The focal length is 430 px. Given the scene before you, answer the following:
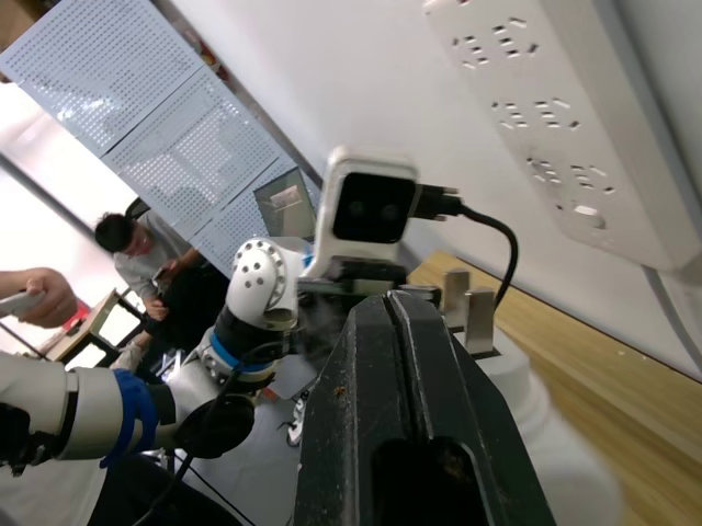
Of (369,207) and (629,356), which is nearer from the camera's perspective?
(369,207)

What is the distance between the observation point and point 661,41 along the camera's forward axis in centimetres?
16.6

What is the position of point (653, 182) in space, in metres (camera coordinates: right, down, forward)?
(0.141, -0.039, 0.198)

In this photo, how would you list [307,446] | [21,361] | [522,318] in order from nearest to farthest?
[307,446] < [21,361] < [522,318]

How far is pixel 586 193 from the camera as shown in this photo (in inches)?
9.14

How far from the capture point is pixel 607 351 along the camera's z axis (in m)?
0.400

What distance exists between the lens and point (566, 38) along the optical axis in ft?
0.542

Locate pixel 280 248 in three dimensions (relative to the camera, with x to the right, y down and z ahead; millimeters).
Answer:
(-55, -14, 329)

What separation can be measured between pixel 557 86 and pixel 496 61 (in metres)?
0.034

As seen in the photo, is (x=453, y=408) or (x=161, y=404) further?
(x=161, y=404)

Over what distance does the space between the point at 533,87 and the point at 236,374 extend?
0.292 m

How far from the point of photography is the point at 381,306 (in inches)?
3.47

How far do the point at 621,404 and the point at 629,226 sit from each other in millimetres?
208

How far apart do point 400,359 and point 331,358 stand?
0.043 ft

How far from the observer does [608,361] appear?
39.2 cm

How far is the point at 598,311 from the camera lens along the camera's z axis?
41.3cm

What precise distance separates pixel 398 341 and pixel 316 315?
0.137 metres

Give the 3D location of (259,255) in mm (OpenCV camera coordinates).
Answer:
(-71, -8, 330)

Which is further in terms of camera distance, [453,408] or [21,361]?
[21,361]

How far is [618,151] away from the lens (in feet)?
0.621

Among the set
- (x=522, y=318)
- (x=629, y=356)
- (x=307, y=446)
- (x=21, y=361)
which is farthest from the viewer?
(x=522, y=318)

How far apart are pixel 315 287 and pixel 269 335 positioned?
149mm

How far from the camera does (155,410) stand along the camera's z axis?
337mm
